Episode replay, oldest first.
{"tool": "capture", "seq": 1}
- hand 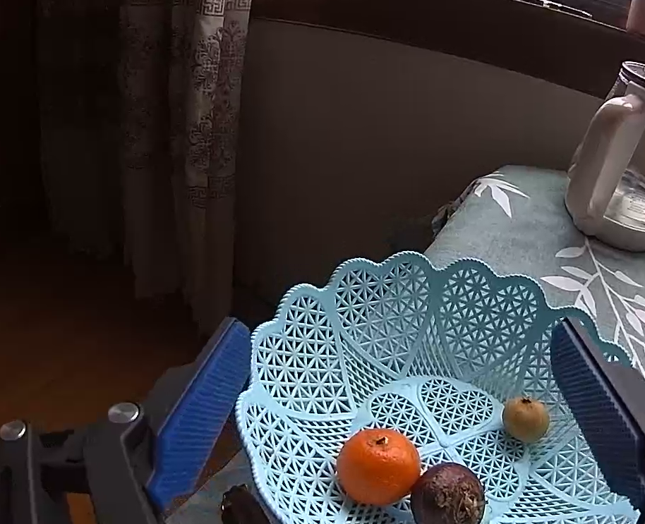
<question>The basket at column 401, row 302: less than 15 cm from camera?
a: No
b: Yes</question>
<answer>a</answer>
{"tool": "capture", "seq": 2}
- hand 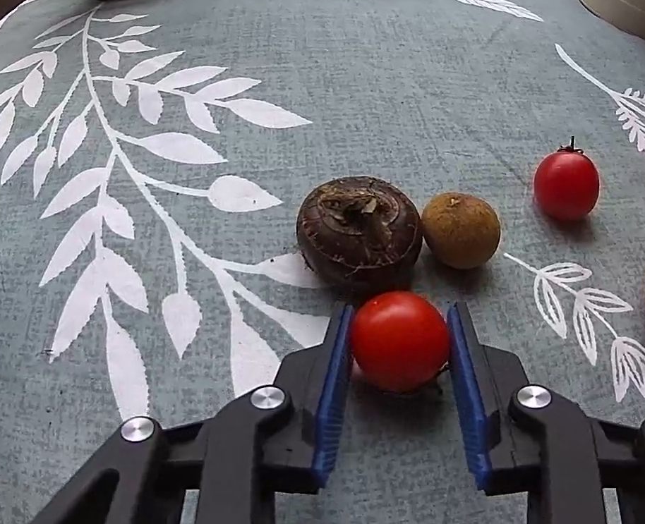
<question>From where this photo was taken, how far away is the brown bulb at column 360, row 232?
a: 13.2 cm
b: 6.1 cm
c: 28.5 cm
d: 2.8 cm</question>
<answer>a</answer>
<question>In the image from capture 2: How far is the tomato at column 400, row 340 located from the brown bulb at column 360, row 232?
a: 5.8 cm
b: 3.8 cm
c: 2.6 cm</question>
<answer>b</answer>
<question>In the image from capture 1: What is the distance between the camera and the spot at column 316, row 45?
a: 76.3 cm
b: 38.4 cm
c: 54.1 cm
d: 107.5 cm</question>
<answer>a</answer>
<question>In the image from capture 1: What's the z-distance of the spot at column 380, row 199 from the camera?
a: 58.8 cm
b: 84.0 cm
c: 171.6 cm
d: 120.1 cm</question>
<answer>b</answer>
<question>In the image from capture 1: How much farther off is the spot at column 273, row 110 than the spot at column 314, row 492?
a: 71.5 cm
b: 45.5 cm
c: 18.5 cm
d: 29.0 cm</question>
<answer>a</answer>
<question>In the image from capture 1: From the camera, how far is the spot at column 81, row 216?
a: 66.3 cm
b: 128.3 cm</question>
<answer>b</answer>
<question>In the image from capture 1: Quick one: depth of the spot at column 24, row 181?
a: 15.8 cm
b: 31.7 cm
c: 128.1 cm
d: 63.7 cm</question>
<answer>c</answer>
